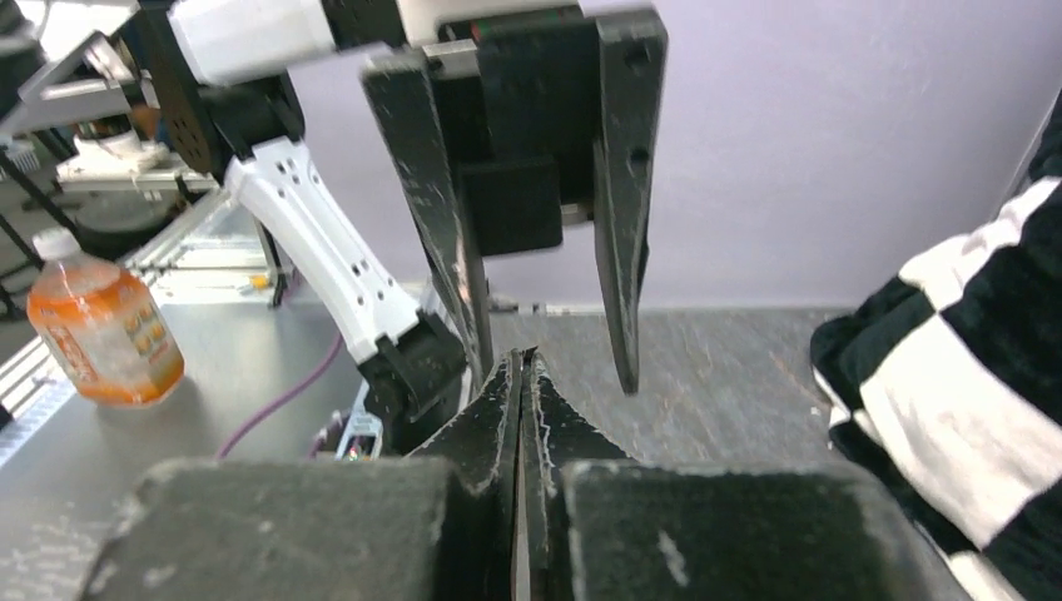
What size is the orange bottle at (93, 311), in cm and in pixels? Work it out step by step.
True size ~ 20.2 cm
Opposite edges: (40, 233), (155, 402)
Apparent size = sqrt((155 - 40)**2 + (402 - 233)**2) = 204 px
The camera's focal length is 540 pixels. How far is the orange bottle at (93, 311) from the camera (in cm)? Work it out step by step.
Distance from the camera = focal length * true size / apparent size = 540 * 20.2 / 204 = 53.5 cm
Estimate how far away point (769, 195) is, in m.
0.73
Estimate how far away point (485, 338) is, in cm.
19.0
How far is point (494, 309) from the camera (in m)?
0.78
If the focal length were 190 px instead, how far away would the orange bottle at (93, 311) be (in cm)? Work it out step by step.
Distance from the camera = focal length * true size / apparent size = 190 * 20.2 / 204 = 18.8 cm
